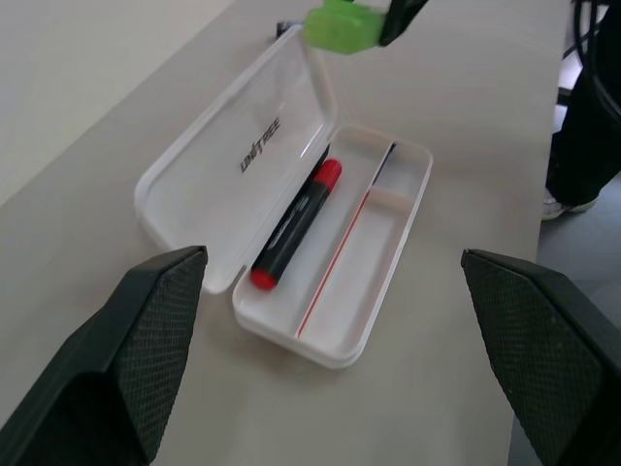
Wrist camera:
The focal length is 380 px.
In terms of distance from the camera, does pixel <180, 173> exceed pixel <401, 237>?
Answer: No.
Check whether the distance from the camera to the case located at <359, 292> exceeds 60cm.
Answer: No.
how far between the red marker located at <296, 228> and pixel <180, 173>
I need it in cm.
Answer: About 9.7cm apart.
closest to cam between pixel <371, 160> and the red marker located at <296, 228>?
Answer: the red marker located at <296, 228>
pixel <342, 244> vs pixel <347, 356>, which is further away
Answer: Pixel <342, 244> is more distant.
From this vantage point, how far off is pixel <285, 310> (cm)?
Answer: It's 24.0cm away.
